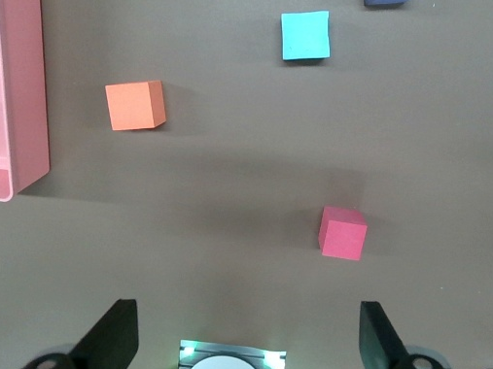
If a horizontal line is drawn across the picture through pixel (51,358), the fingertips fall above it.
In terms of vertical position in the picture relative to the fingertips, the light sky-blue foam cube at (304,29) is further up.
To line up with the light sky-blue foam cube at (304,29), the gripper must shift right.
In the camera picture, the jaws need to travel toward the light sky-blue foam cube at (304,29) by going up.
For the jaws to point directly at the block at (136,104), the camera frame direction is up.
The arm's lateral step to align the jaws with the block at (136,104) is 178 millimeters left.
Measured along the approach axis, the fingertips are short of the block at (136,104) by 359 millimeters.
